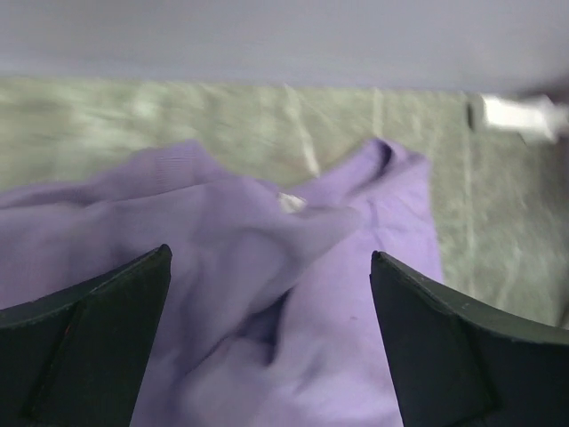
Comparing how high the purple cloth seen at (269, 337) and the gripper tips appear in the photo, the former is lower.
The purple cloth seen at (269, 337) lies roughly 0.064 metres from the fingertips.
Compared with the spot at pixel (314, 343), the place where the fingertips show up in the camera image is higher.
